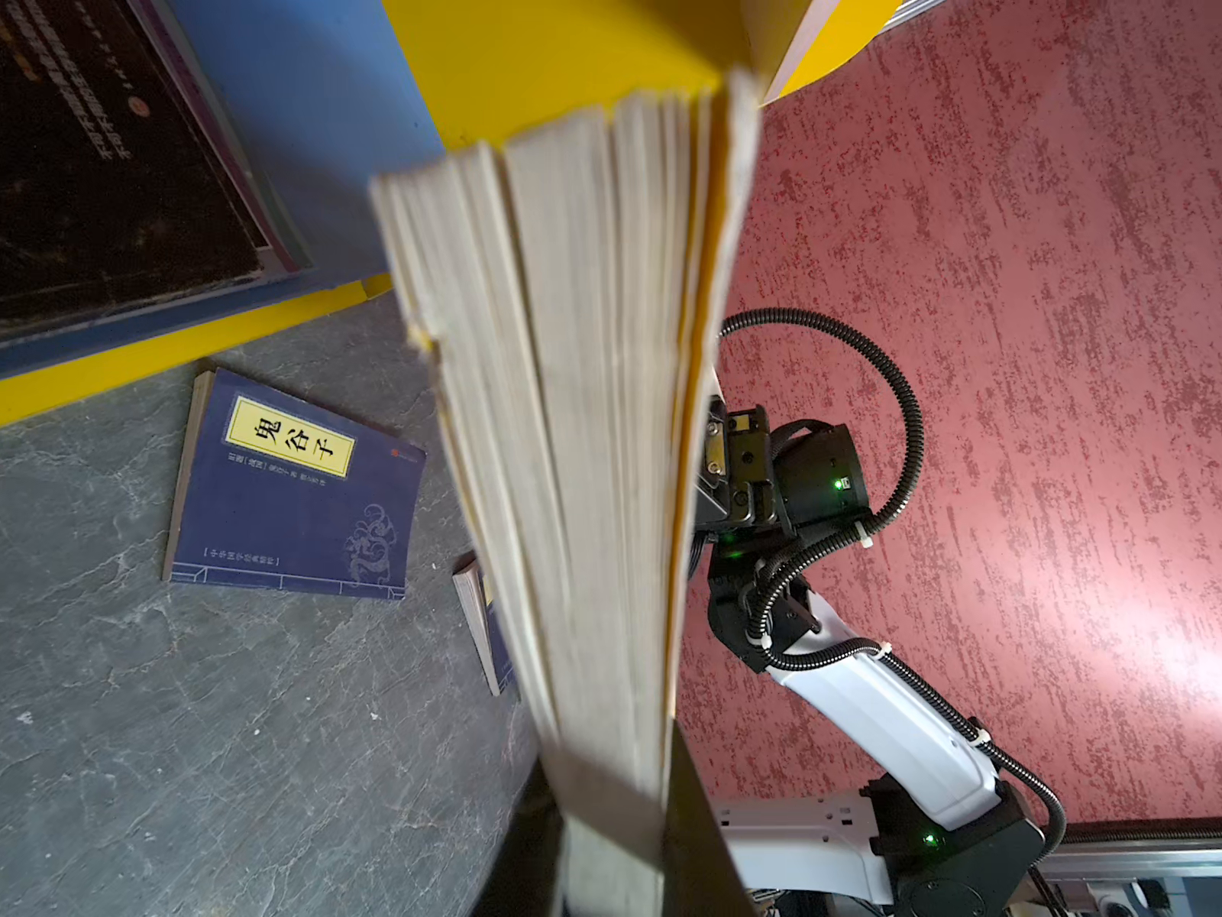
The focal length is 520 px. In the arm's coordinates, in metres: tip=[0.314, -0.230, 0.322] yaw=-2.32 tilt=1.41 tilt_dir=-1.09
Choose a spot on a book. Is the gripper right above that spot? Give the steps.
Book: pixel (299, 488)
Spot straight below the gripper: left of the picture
Gap right in the picture ≈ 0.084 m
Gap up in the picture ≈ 0.220 m
Picture right, in the arm's axes = (cos(yaw), sin(yaw)) = (cos(-2.32), sin(-2.32)) = (-0.681, -0.732)
Picture up, in the arm's axes = (-sin(yaw), cos(yaw)) = (0.732, -0.681)
Move = gap right × picture right + gap up × picture up = 0.084 × (-0.681, -0.732) + 0.220 × (0.732, -0.681) = (0.104, -0.211) m
Target = tip + move = (0.314, -0.230) + (0.104, -0.211) = (0.418, -0.441) m
Length of the move = √(0.104² + (-0.211)²) = 0.235 m
Lined up (within 0.02 m)? 0.235 ≥ 0.02, so no
